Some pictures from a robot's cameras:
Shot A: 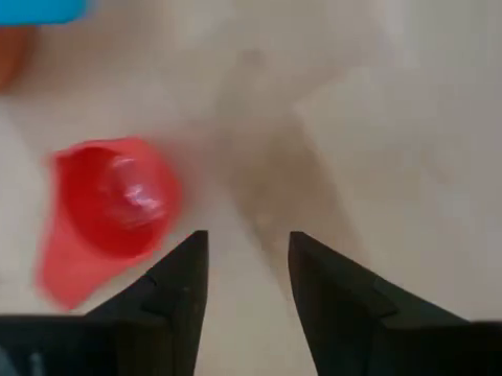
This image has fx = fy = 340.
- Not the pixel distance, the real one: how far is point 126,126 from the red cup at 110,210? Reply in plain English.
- Looks like 0.044 metres.
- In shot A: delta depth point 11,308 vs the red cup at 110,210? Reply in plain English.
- Point 11,308 sits 0.044 metres further back.
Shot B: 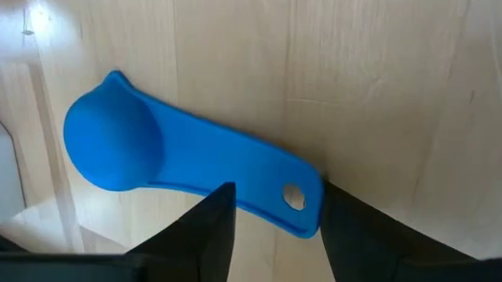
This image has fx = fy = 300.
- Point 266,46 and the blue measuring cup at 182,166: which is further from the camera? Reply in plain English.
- The blue measuring cup at 182,166 is further.
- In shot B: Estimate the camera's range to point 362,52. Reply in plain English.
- I'd say 0.085 metres.
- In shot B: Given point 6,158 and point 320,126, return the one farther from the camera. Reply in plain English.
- Point 6,158.
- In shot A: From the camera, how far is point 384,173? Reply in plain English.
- It's 0.160 metres away.
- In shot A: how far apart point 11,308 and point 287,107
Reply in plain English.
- Estimated: 0.220 metres.
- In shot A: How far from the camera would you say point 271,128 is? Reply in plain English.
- 0.162 metres.
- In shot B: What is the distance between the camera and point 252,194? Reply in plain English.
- The camera is 0.117 metres from point 252,194.
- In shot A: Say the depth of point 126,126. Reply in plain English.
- I'd estimate 0.171 metres.
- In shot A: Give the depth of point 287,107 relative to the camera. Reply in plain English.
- Roughly 0.159 metres from the viewpoint.
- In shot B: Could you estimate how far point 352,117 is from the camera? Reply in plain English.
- About 0.093 metres.
